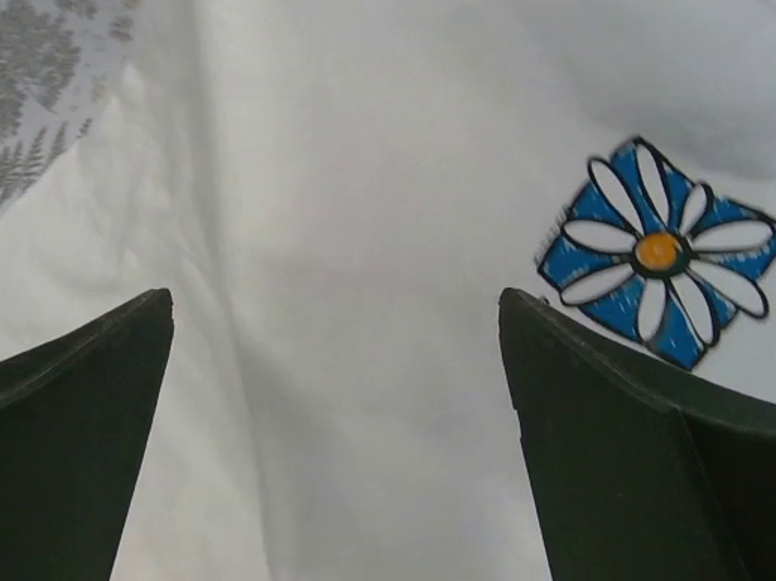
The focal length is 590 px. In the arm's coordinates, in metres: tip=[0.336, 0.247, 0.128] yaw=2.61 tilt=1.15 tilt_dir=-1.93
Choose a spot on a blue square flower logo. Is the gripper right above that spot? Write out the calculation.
Blue square flower logo: pixel (662, 259)
Where the gripper would land: (432, 334)
Gap right in the image ≈ 0.094 m
Gap up in the image ≈ 0.027 m
Image right, in the arm's axes = (cos(yaw), sin(yaw)) = (cos(2.61), sin(2.61)) = (-0.862, 0.507)
Image up, in the arm's axes = (-sin(yaw), cos(yaw)) = (-0.507, -0.862)
Move = gap right · image right + gap up · image up = 0.094 · (-0.862, 0.507) + 0.027 · (-0.507, -0.862) = (-0.095, 0.024) m
Goal = tip + move = (0.336, 0.247) + (-0.095, 0.024) = (0.241, 0.271) m
Distance to move = √((-0.095)² + 0.024²) = 0.098 m
Lined up (within 0.02 m)? 0.098 ≥ 0.02, so no
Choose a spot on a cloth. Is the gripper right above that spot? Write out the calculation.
Cloth: pixel (390, 56)
Where the gripper would land: (432, 334)
Gap right in the image ≈ -0.017 m
Gap up in the image ≈ 0.142 m
Image right, in the arm's axes = (cos(yaw), sin(yaw)) = (cos(2.61), sin(2.61)) = (-0.862, 0.507)
Image up, in the arm's axes = (-sin(yaw), cos(yaw)) = (-0.507, -0.862)
Move = gap right · image right + gap up · image up = -0.017 · (-0.862, 0.507) + 0.142 · (-0.507, -0.862) = (-0.057, -0.131) m
Goal = tip + move = (0.336, 0.247) + (-0.057, -0.131) = (0.279, 0.116) m
Distance to move = √((-0.057)² + (-0.131)²) = 0.143 m
Lined up (within 0.02 m)? 0.143 ≥ 0.02, so no
